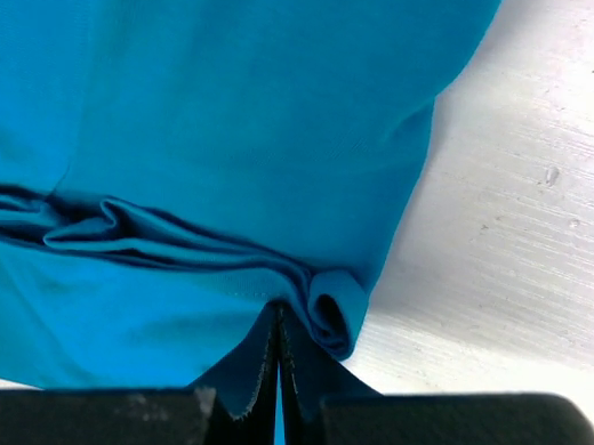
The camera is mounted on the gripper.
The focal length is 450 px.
Looking through the camera, the teal-blue t-shirt near x=195, y=136 is about 11.1 centimetres away.
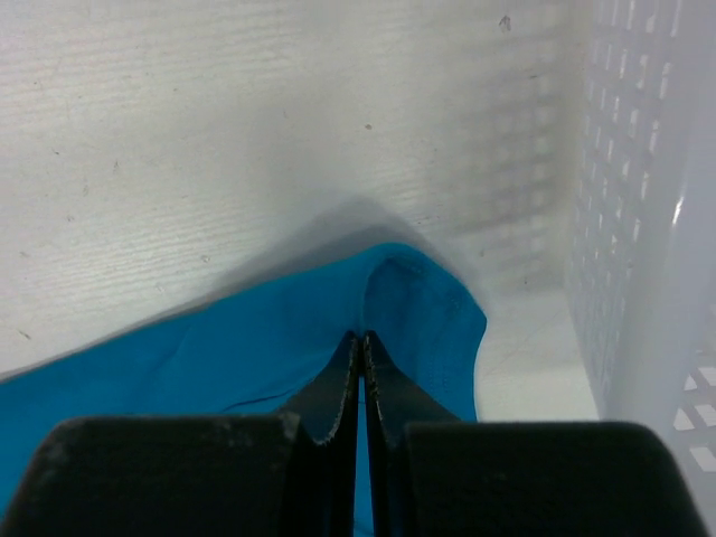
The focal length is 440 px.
Looking through the camera, the cloth near x=257, y=336 is about 18.6 centimetres away.
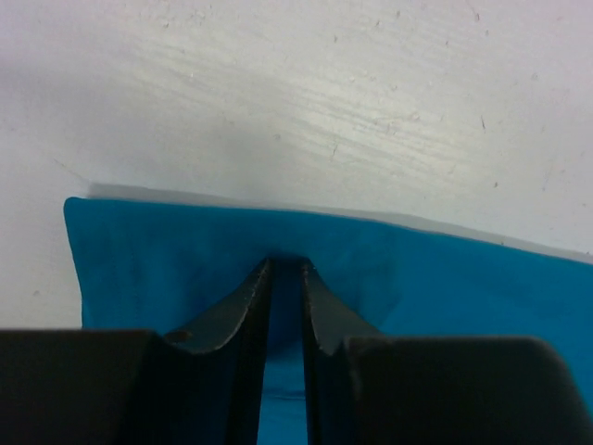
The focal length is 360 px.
Looking through the camera, the cloth near x=446, y=278 is about 15.8 centimetres away.
